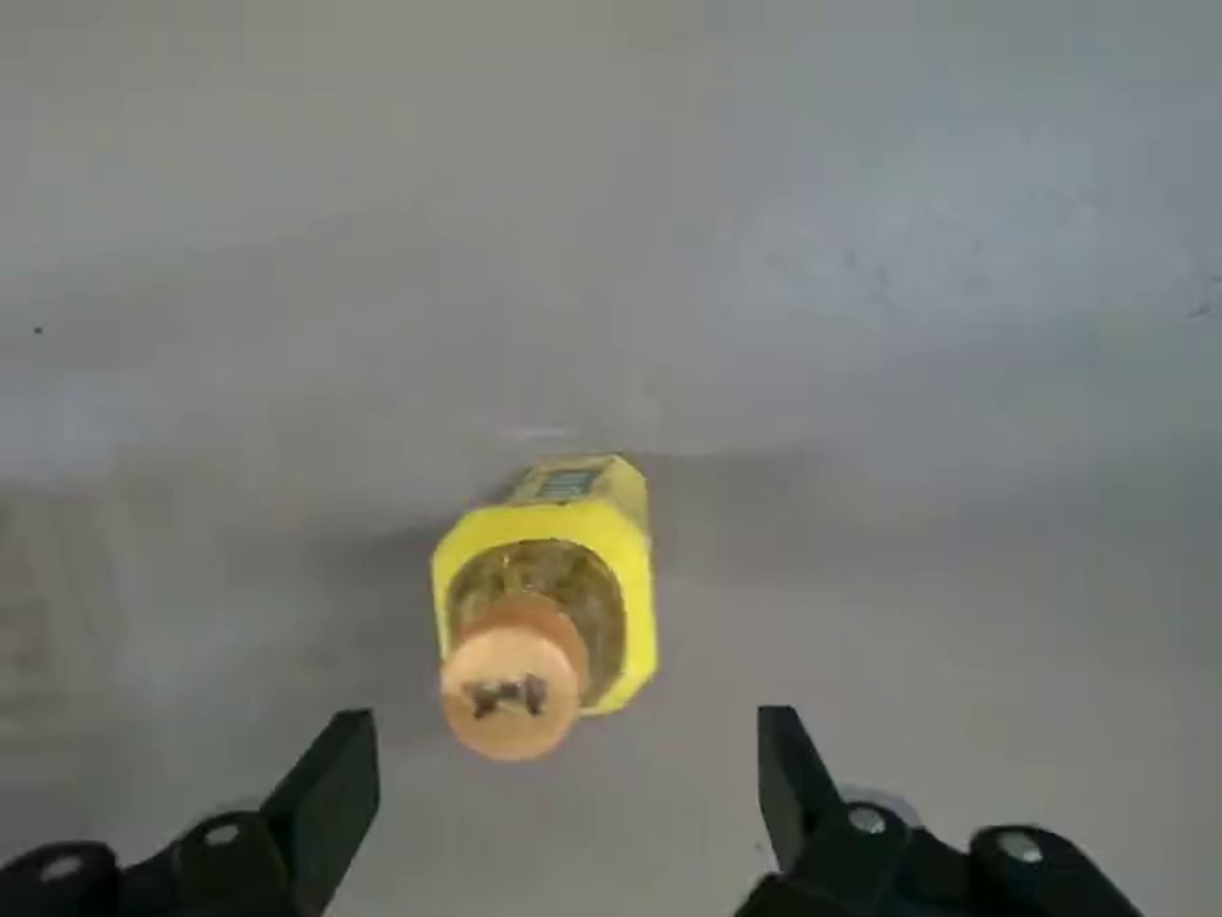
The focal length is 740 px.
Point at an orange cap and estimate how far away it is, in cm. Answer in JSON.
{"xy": [516, 673], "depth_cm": 15.1}
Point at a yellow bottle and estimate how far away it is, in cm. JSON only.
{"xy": [541, 574], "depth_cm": 18.2}
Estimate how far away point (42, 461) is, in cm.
37.9
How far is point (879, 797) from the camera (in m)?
0.38
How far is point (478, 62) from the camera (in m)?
0.35
